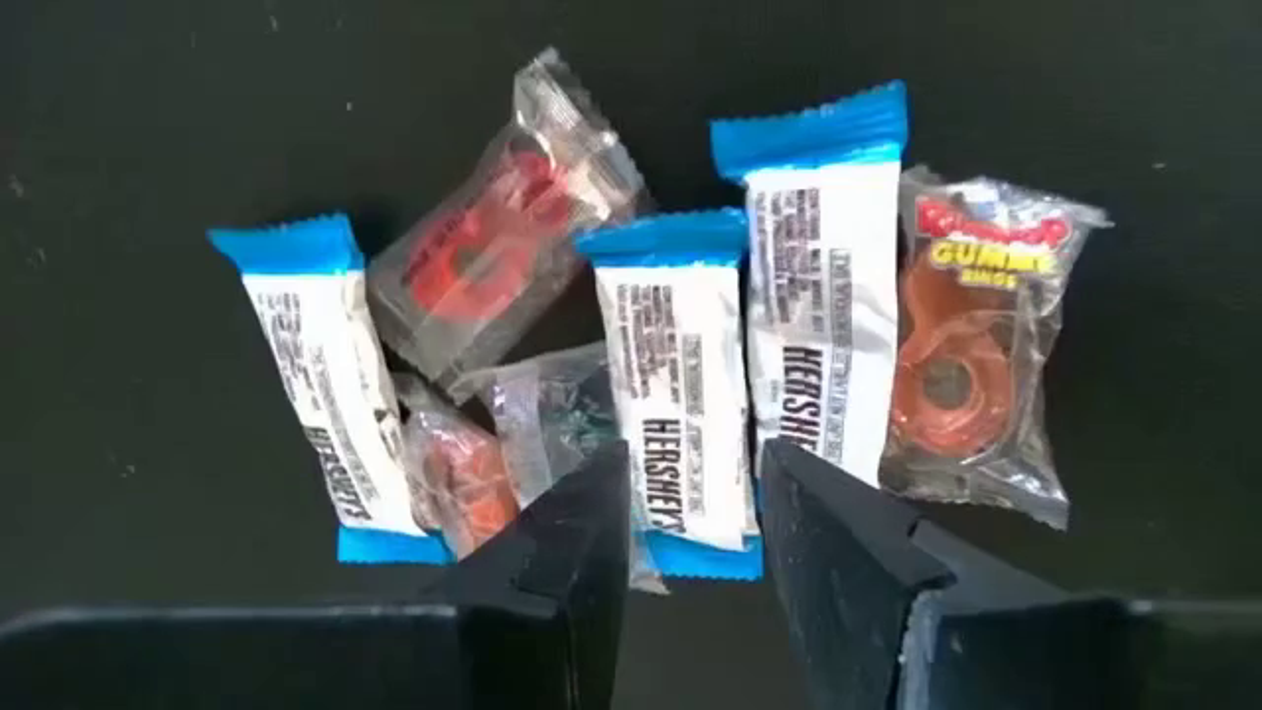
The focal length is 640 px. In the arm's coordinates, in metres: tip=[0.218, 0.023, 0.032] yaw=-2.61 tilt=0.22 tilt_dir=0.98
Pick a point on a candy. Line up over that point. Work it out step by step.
Candy: at (671, 375)
Spot straight below the gripper: (716, 407)
Offset right in the image ≈ -0.009 m
Offset up in the image ≈ 0.006 m
Image right, in the arm's axes = (cos(yaw), sin(yaw)) = (cos(-2.61), sin(-2.61)) = (-0.862, -0.507)
Image up, in the arm's axes = (-sin(yaw), cos(yaw)) = (0.507, -0.862)
Move = offset right * image right + offset up * image up = -0.009 * (-0.862, -0.507) + 0.006 * (0.507, -0.862) = (0.011, -0.001) m
Target = tip + move = (0.218, 0.023) + (0.011, -0.001) = (0.229, 0.022) m
Length of the move = sqrt(0.011^2 + (-0.001)^2) = 0.011 m
Lined up already (within 0.02 m)? 0.011 < 0.02, so yes
